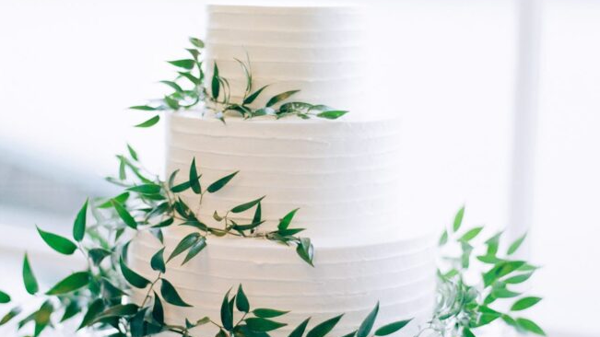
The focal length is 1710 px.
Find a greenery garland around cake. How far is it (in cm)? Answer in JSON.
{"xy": [241, 320], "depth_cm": 137.3}
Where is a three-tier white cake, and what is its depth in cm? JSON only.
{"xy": [296, 179], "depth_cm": 142.7}
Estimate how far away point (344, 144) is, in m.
1.435
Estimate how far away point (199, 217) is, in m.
1.440
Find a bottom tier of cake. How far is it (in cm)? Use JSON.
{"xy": [300, 280], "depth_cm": 139.8}
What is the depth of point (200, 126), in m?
1.442
